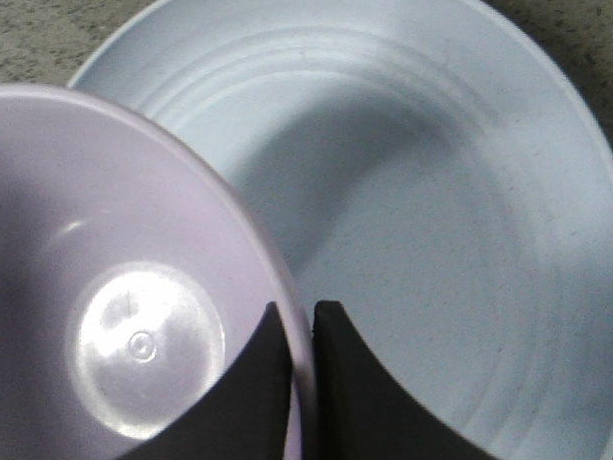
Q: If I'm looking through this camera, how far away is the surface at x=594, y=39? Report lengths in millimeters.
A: Depth: 155 mm.
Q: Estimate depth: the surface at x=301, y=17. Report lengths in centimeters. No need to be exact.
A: That's 16 cm.
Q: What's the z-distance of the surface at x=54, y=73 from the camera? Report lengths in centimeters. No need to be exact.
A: Somewhere near 22 cm.
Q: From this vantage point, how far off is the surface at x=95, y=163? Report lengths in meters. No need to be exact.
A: About 0.13 m.
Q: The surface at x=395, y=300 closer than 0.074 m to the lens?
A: no
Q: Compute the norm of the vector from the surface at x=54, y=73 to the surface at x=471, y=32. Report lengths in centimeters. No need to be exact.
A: Close to 17 cm.
